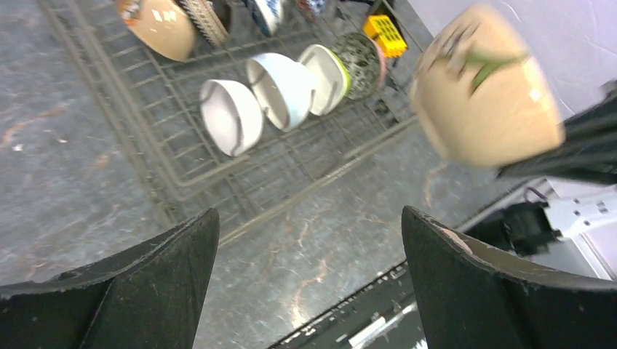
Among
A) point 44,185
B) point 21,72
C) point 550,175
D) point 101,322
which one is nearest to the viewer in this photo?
point 101,322

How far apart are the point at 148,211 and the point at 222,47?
1.096 feet

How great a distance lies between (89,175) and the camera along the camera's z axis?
1.406ft

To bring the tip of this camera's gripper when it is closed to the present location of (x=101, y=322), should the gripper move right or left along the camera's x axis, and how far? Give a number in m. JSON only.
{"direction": "left", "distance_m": 0.043}

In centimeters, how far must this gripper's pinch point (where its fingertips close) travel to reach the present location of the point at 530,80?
14.0

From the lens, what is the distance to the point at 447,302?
99mm

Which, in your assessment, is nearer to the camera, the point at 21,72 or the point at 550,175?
the point at 550,175

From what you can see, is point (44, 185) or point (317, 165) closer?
point (44, 185)

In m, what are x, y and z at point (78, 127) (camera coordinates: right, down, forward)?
(-0.338, -0.069, 0.448)

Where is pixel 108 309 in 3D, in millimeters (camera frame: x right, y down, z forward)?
(-45, 29, 68)

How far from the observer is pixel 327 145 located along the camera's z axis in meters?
0.588

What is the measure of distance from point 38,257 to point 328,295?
0.379 metres

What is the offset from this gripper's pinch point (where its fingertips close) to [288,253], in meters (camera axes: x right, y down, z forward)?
(-0.036, 0.101, 0.333)

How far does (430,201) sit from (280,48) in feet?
1.420

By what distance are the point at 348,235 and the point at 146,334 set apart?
461 mm

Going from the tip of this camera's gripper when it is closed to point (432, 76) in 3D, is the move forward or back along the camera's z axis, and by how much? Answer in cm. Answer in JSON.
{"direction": "forward", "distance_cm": 5.5}

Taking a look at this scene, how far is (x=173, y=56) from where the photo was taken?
0.465 metres

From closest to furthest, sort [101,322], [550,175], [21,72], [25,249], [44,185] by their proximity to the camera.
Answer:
[101,322] → [550,175] → [25,249] → [44,185] → [21,72]

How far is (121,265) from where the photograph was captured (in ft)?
0.271

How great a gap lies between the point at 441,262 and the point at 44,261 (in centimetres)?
46.2

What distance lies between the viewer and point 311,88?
46.5 cm

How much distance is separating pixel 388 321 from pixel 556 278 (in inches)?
18.72

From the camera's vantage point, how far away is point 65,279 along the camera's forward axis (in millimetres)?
73

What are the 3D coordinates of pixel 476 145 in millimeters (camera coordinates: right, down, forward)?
(102, -19, 195)

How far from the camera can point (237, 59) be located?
0.592 metres

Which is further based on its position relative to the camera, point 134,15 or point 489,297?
point 134,15

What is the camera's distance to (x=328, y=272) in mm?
493
